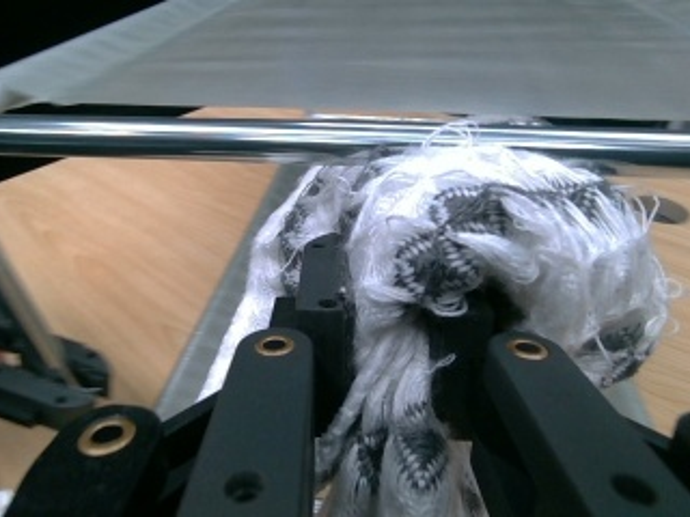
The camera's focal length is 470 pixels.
> Which is closest to the camera between the spot at pixel (50, 270) and the spot at pixel (300, 470)?
spot at pixel (300, 470)
> Quick sanity check: the spot at pixel (501, 440) more than 9 cm out from the camera? Write 1 for yes and 0 for no.
0
> Compute the depth of the spot at pixel (85, 250) in camera coordinates. Use cm.
39.1
